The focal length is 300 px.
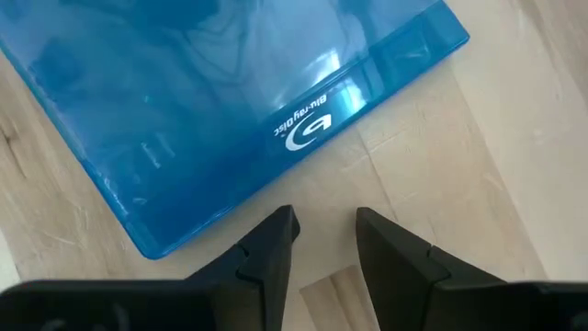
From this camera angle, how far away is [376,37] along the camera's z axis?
0.340 ft

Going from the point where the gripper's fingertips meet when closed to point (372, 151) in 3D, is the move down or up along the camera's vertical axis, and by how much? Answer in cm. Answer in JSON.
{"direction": "up", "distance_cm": 2.4}

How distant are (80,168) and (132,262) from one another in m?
0.04

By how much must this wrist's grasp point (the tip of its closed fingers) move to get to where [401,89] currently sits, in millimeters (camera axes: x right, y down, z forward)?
(29, -47, 0)

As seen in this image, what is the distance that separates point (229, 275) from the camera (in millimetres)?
61

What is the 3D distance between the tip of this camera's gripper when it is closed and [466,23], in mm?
89

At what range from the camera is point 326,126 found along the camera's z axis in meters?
0.10

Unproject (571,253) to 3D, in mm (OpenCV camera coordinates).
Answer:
(99, 31, 107)

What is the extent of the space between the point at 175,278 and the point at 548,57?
0.16 meters

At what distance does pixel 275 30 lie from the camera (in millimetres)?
104

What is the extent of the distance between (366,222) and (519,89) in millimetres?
77

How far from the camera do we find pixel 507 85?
0.11 m

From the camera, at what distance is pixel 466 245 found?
4.19 inches

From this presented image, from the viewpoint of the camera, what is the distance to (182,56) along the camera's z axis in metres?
0.10

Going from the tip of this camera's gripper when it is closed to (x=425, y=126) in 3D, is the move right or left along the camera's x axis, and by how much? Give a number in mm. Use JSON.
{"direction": "right", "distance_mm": 37}

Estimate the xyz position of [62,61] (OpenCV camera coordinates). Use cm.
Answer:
(-7.9, -3.6, 10.1)

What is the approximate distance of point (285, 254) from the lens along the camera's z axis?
0.09 metres

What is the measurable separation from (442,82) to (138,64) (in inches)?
4.27

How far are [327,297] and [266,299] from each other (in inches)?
1.89

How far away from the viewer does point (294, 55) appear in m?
0.10

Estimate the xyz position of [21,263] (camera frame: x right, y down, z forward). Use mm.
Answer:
(-96, 34, 104)

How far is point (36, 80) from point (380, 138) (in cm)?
11.9
